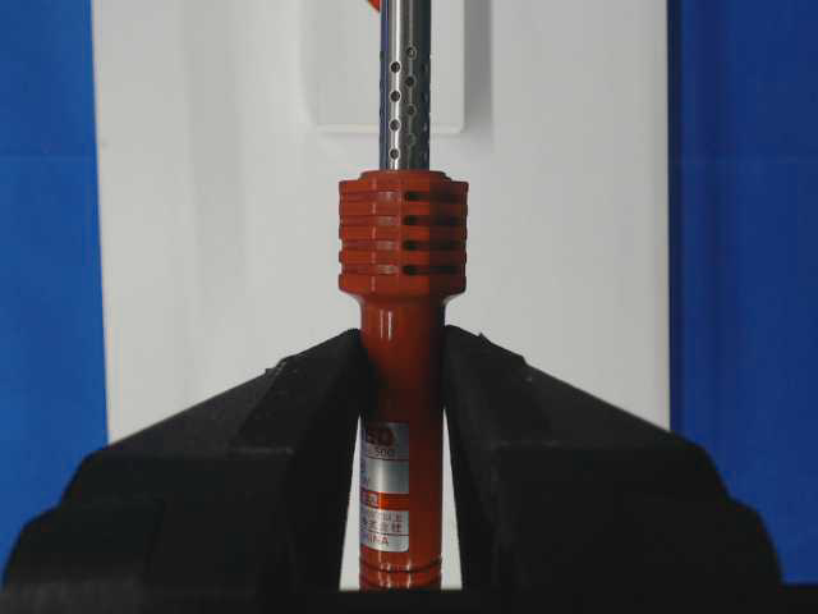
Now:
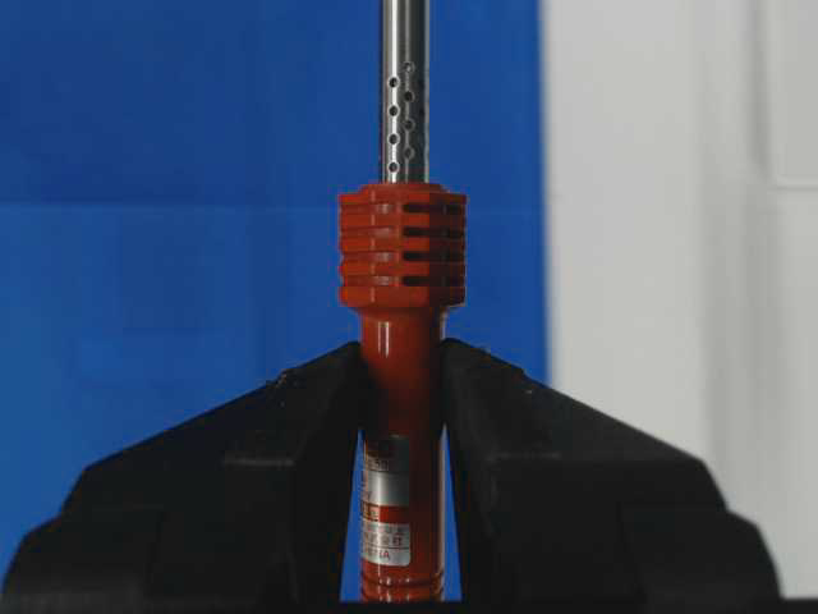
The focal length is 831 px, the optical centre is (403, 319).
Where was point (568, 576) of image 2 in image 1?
on the gripper
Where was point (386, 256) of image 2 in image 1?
moved
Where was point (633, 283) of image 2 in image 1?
[194, 293]
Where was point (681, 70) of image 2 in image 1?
[237, 83]
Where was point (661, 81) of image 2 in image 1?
[218, 93]
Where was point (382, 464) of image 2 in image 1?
moved
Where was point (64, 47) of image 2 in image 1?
out of view
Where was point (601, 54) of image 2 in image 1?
[158, 65]
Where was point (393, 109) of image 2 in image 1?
moved
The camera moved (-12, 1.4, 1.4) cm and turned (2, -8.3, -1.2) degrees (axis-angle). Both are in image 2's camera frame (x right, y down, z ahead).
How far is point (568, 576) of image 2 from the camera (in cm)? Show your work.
Same point in image 1: it moves with the camera, so can't triangulate
Depth by eye ≈ 6.8 cm
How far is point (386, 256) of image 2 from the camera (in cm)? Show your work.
Same point in image 1: it moved, so can't triangulate
Depth by eye ≈ 14.8 cm
